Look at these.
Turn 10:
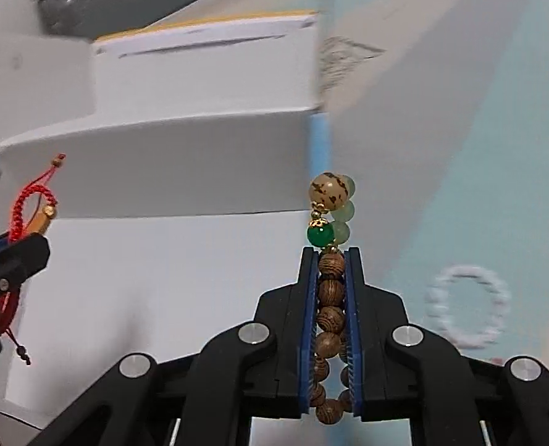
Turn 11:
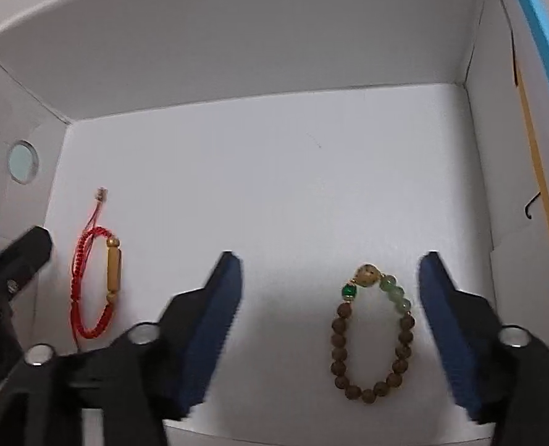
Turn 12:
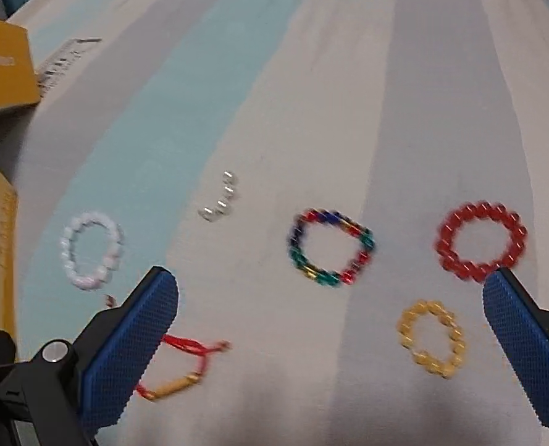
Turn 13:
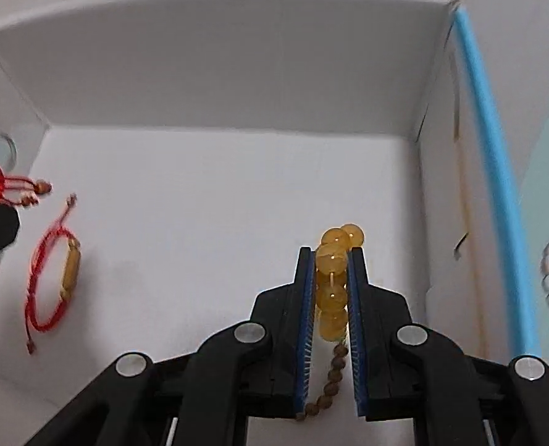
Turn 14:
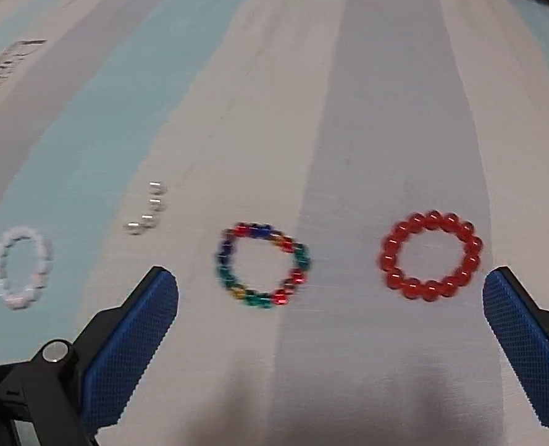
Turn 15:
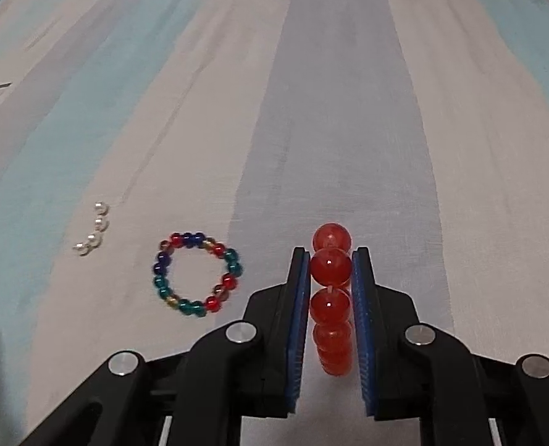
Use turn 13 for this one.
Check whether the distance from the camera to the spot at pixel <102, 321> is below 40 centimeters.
Yep.
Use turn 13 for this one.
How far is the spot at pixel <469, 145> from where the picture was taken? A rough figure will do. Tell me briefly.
About 14 centimeters.
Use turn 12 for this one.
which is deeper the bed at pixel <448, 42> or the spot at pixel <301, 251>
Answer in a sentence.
I'd go with the bed at pixel <448, 42>.
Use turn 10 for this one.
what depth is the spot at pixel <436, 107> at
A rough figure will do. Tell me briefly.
Looks like 44 centimeters.
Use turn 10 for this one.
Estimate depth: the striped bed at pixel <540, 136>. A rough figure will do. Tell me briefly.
Depth: 38 centimeters.
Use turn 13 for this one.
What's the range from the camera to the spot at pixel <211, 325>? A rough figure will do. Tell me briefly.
Around 22 centimeters.
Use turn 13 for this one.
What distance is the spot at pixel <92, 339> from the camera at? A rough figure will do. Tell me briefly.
23 centimeters from the camera.
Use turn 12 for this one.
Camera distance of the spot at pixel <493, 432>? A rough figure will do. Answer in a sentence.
It's about 20 centimeters away.
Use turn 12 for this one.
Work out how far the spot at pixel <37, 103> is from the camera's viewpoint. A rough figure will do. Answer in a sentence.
That's 48 centimeters.
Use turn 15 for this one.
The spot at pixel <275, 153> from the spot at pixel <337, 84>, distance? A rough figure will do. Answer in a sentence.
The distance is about 11 centimeters.
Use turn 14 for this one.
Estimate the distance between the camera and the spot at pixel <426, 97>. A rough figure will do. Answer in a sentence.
I'd estimate 35 centimeters.
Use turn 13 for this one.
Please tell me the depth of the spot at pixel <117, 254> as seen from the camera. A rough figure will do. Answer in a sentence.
I'd say 25 centimeters.
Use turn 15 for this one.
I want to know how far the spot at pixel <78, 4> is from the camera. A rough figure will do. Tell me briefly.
Roughly 67 centimeters from the viewpoint.
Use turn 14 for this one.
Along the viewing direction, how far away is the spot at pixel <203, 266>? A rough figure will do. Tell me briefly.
About 27 centimeters from the camera.
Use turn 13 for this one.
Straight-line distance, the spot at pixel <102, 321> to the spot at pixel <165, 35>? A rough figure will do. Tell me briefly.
About 18 centimeters apart.
